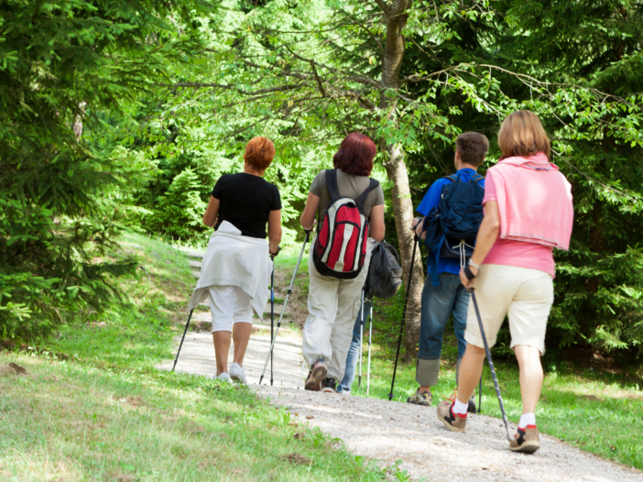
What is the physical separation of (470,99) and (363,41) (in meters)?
6.67

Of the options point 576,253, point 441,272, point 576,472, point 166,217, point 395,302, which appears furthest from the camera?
point 166,217

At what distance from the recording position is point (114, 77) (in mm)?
10391

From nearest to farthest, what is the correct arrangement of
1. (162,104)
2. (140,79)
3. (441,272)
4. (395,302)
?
(441,272)
(140,79)
(162,104)
(395,302)

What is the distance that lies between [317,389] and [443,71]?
9.44m

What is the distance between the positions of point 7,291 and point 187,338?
9.79 metres

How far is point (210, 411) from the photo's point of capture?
23.0 ft

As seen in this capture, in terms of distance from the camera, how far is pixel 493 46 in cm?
2252

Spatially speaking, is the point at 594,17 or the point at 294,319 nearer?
the point at 594,17

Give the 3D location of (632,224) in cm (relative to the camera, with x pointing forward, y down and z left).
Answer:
(1934, -29, -527)

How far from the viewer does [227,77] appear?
60.8 feet

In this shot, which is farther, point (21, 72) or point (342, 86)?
point (342, 86)

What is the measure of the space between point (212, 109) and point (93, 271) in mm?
7509

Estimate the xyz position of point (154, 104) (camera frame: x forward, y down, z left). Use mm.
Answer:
(20766, -2473, 3039)

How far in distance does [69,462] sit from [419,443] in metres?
2.65

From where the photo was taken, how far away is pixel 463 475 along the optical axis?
586 centimetres

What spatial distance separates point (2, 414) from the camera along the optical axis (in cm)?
580

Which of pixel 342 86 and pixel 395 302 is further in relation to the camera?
pixel 395 302

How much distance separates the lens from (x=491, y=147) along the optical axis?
1937 cm

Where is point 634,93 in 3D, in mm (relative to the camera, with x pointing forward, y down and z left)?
(18000, -2331, -4929)

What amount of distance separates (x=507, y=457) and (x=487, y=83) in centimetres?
1125

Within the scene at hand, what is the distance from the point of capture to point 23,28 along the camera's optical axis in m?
8.44

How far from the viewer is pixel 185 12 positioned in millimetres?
10867
